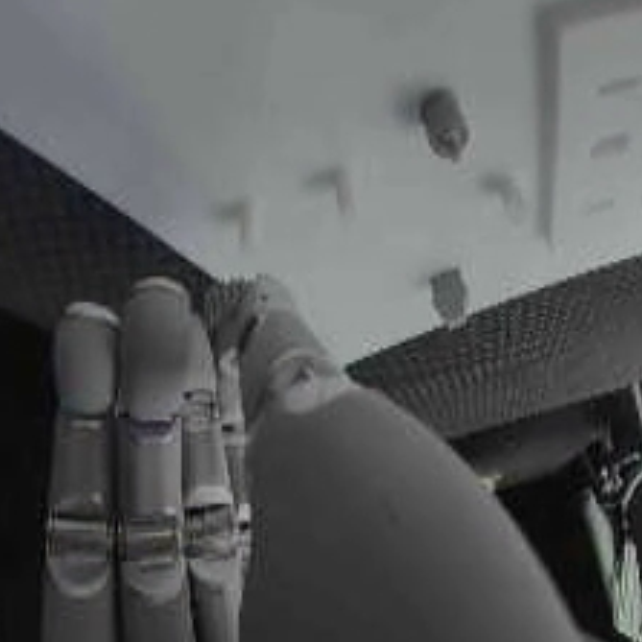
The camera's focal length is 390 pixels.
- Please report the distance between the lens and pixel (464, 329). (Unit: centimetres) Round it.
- 29 cm
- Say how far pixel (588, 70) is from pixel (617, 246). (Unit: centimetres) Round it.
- 14 cm
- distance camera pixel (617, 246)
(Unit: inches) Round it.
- 8 in
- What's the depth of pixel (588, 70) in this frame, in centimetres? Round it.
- 11 cm
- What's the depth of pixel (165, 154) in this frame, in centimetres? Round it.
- 13 cm
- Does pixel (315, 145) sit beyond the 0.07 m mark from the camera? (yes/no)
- Yes
